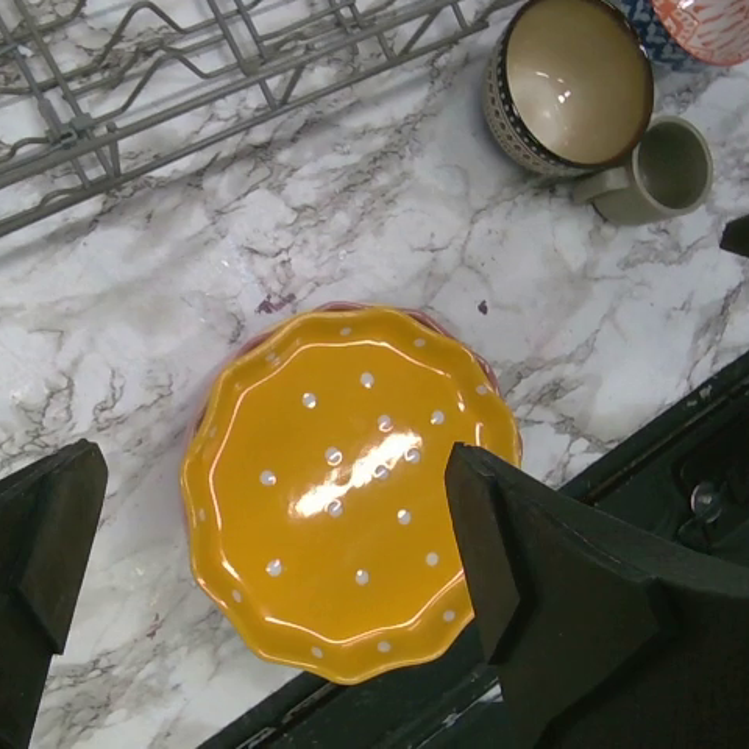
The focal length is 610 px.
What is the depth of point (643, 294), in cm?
45.9
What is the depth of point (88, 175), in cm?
34.7
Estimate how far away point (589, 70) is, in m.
0.41
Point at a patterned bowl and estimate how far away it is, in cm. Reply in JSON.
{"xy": [322, 542], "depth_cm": 32.9}
